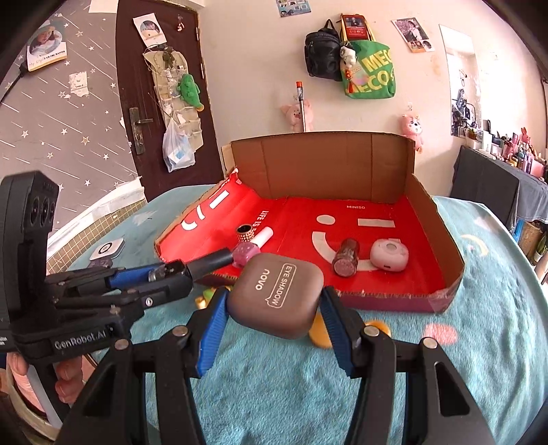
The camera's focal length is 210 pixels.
### What's the range from the camera to the spot at pixel (420, 326)? Use cm. Write numbers in words.
Sixteen centimetres

### Say the depth of the spot at pixel (275, 172). Use cm. Write numbers in words.
Forty-one centimetres

### Checking: how far is the spot at pixel (342, 400) from my camera right now? Use cm. Write numbers in words.
Thirteen centimetres

